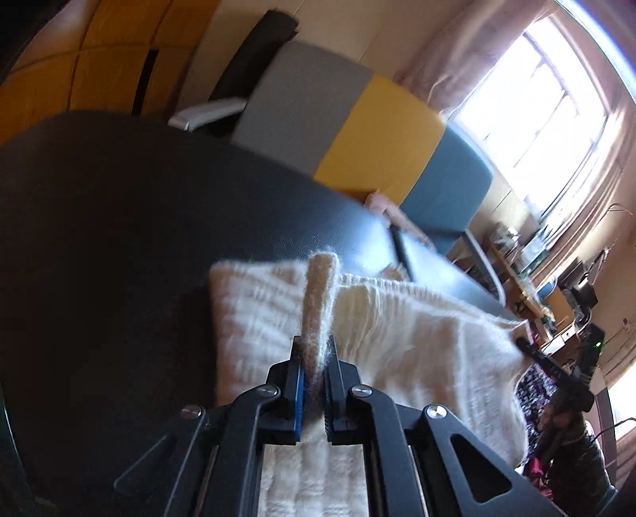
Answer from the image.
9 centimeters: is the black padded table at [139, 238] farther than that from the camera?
Yep
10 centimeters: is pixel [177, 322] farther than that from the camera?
Yep
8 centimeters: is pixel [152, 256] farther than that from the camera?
Yep
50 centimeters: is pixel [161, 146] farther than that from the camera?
Nope
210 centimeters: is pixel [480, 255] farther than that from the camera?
Nope
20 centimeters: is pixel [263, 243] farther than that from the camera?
Yep
